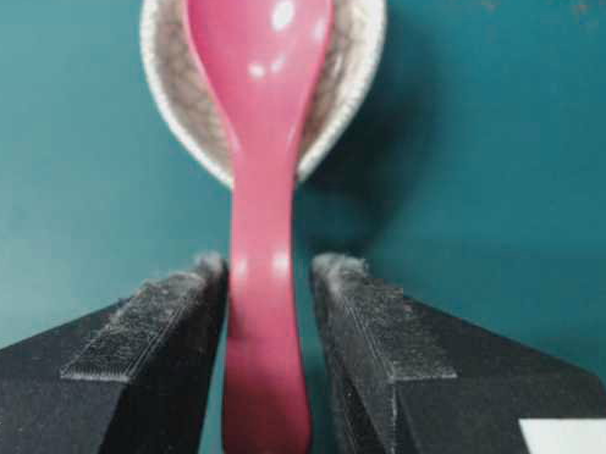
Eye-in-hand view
Comparing how far the surface at (461, 253) and the surface at (185, 380) are from the camera, the nearer is the surface at (185, 380).
In this image, the depth of the surface at (249, 51) is roughly 0.20 m.
The surface at (16, 397) lies at roughly 0.08 m from the camera.
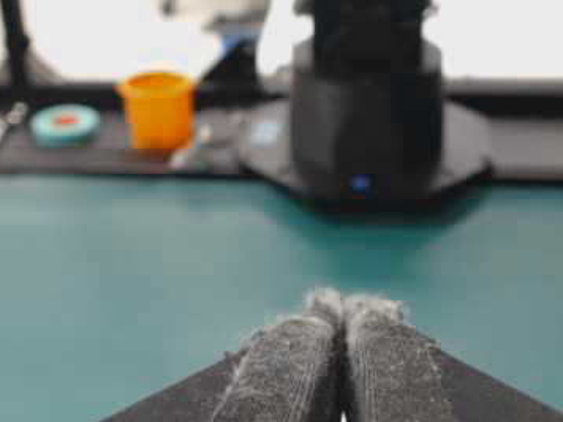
Comparing how far the surface at (554, 76) and the surface at (514, 182) are from the camera, the nearer is the surface at (514, 182).
In this image, the depth of the surface at (396, 203) is roughly 0.74 m.
The surface at (37, 315) lies at roughly 0.66 m from the camera.
